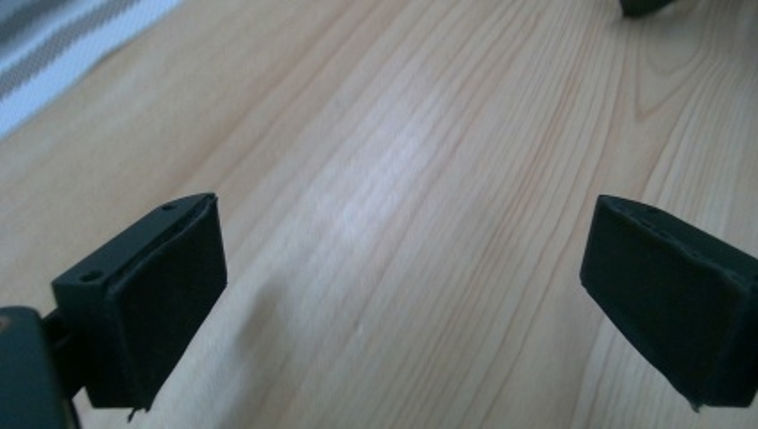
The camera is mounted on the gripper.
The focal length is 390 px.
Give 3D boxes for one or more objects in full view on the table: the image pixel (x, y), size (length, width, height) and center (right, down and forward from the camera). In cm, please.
1. black plastic object: [138, 301]; [4.7, 1.3, 5.5]; [-4.8, 1.9, 9.2] cm

